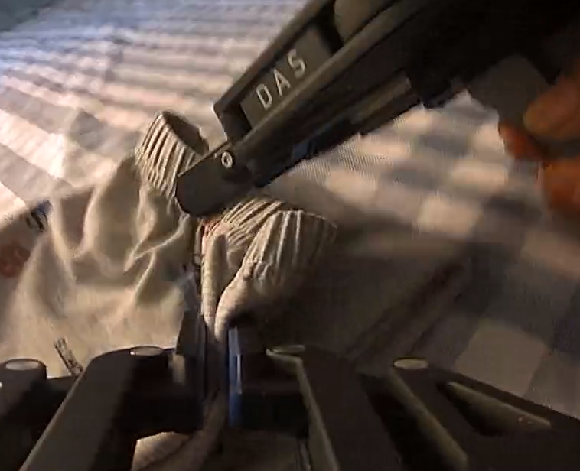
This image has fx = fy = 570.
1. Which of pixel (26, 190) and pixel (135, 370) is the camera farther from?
pixel (26, 190)
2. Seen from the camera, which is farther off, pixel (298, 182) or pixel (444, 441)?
pixel (298, 182)
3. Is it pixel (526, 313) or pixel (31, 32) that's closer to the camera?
pixel (526, 313)
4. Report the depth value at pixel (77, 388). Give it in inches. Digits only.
3.3
